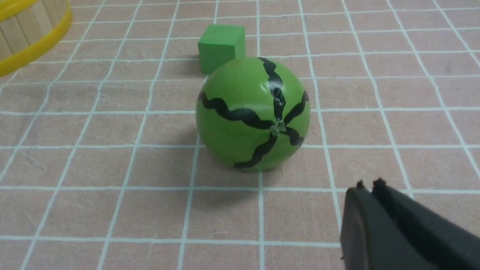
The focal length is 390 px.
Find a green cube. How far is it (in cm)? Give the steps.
Location: (222, 49)
Edges: (198, 50), (245, 47)
Apparent size = √((245 − 198)² + (50 − 47)²) = 47 px
Physical size ≈ 4.3 cm
Distance = focal length × physical size ÷ apparent size = 390 × 4.3 ÷ 47 = 35.7 cm
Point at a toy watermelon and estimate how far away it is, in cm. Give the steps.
Location: (253, 104)
Edges: (196, 114), (310, 114)
Apparent size = 310 − 196 = 114 px
Physical size ≈ 7.1 cm
Distance = focal length × physical size ÷ apparent size = 390 × 7.1 ÷ 114 = 24.3 cm
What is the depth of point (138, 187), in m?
0.27
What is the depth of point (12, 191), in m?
0.28
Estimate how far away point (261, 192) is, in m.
0.26
